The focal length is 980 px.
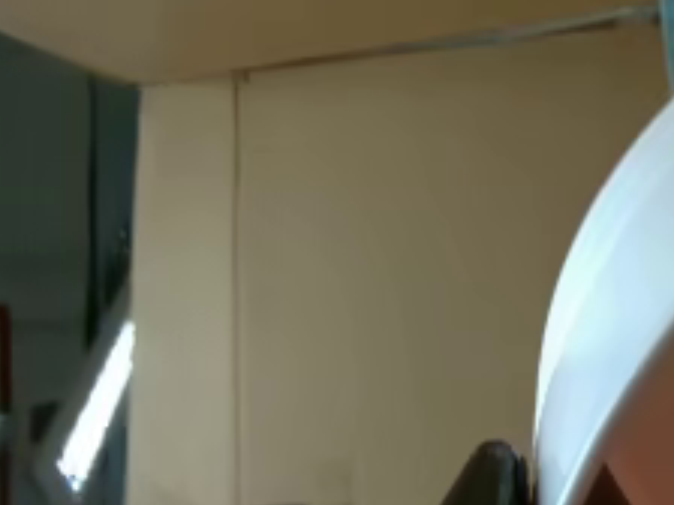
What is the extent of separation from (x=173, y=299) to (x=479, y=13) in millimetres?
547

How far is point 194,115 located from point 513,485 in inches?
50.80

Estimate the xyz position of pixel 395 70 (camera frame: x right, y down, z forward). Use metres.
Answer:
(0.079, -0.240, 1.283)

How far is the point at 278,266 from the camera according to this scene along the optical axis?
129.3 cm

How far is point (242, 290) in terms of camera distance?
1301 mm

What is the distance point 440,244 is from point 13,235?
75.15 inches

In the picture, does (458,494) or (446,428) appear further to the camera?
(446,428)

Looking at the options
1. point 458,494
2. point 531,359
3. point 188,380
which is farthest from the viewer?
point 188,380

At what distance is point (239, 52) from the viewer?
45.77 inches

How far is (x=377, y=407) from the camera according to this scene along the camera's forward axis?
1240 millimetres

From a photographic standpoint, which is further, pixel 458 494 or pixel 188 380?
pixel 188 380

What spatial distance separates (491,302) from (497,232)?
0.087 m

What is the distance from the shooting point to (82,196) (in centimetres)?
291.3

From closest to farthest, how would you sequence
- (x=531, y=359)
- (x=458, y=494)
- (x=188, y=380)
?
(x=458, y=494), (x=531, y=359), (x=188, y=380)

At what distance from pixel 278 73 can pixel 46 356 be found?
1.781m

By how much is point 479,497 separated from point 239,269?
123.0cm

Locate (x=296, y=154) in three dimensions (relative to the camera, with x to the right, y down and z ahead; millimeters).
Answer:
(-48, -129, 1303)

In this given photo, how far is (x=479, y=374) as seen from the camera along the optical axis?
1.211m

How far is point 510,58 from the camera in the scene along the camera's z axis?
1246mm

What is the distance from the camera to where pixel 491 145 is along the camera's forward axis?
1.239 metres

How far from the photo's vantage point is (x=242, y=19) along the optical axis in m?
1.047

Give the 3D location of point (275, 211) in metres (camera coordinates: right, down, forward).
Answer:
(-0.074, -0.055, 1.302)

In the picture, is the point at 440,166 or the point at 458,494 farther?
the point at 440,166
